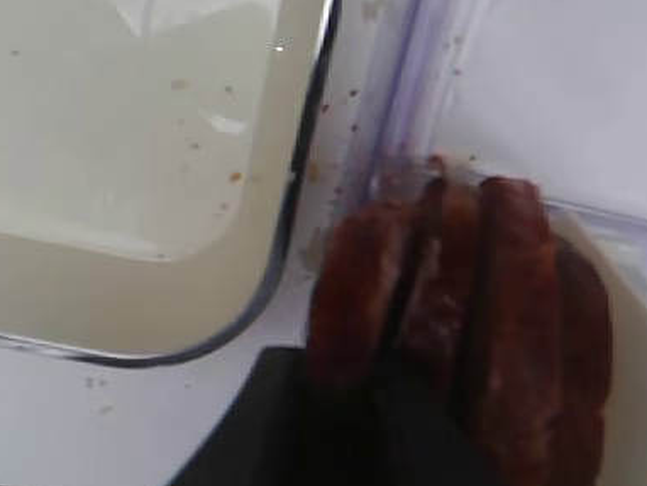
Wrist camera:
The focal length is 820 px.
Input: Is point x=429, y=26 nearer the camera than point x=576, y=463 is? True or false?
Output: false
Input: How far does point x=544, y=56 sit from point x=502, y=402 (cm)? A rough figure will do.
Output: about 8 centimeters
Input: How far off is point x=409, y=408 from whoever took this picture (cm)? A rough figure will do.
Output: about 10 centimeters
